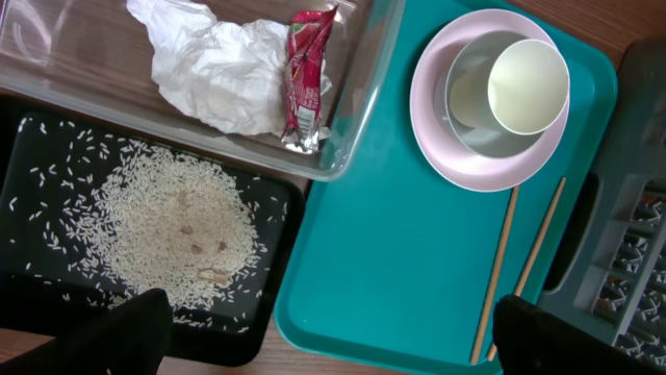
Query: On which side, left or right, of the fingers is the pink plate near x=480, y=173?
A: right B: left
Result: A
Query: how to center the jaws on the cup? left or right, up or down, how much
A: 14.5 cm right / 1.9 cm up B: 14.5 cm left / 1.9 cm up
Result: A
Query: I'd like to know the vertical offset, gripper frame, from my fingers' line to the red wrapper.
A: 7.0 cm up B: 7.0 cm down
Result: A
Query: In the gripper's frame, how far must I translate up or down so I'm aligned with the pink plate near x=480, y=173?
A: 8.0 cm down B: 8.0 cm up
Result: A
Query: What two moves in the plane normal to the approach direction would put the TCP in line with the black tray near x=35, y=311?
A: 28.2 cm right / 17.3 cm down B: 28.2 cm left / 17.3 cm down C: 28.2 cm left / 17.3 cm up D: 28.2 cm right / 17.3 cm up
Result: B
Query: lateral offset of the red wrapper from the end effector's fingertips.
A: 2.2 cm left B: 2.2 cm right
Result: A
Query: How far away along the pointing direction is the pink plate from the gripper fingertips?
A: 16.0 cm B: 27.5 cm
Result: B
